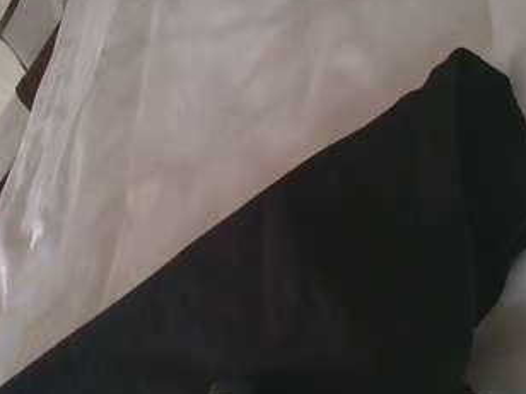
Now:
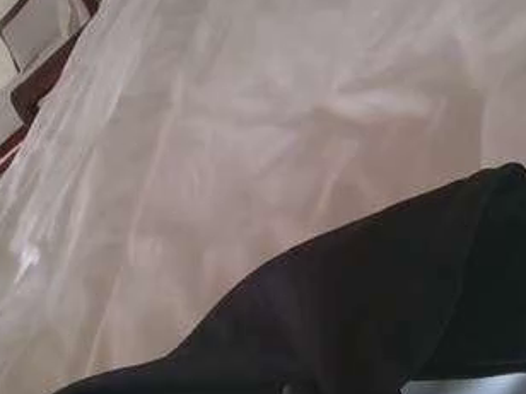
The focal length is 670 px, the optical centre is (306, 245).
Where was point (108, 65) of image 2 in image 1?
[90, 27]
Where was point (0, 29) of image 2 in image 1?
[0, 32]
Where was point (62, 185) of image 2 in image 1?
[59, 154]
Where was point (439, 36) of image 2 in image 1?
out of view
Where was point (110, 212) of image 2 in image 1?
[104, 166]
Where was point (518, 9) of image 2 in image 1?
out of view
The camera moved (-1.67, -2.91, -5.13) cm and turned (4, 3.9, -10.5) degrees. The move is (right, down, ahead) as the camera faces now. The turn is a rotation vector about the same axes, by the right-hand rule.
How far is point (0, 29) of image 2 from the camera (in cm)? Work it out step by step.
Match in image 1: (0, 32)
Lens distortion: small
With the camera's turn undone = (0, 32) rotated by (-4, -3.9, 10.5) degrees = (-8, 20)
Shift in y = 20 - 29 = -9 px, too small to triangulate
Depth by eye ≈ 371.8 cm
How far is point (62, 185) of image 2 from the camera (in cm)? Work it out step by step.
Match in image 1: (59, 154)
Lens distortion: small
With the camera's turn undone = (59, 154) rotated by (-4, -3.9, 10.5) degrees = (26, 151)
Shift in x = 26 - 62 = -36 px
Pixels from centre = 26 - 306 = -280 px
Depth = (focal length * move right - pixels from centre * move ahead) / shift = (670 * (-1.67) - (-280) * (-5.13)) / (-36) = (-1118.9 - 1436.4) / (-36) = -2555.3 / (-36) = 71.0 cm
